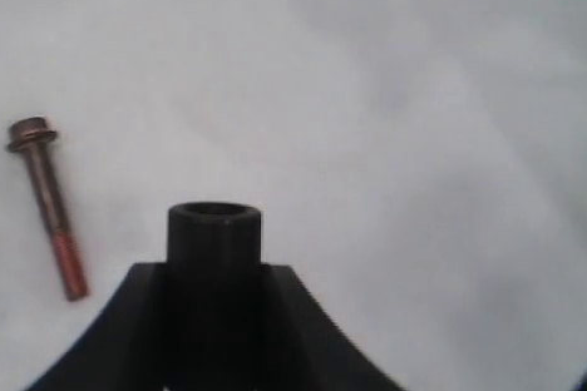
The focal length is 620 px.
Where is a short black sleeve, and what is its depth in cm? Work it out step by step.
Location: (215, 311)
Edges: (164, 303), (262, 303)
Size in the image = 262 - 164 = 98 px
Real size: about 1.7 cm
Distance from the camera = focal length * real size / size in the image = 620 * 1.7 / 98 = 10.8 cm
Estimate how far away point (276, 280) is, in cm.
10.6
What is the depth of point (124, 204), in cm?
25.0
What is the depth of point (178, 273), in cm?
10.4
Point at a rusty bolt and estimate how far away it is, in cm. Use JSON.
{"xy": [49, 204], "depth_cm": 22.7}
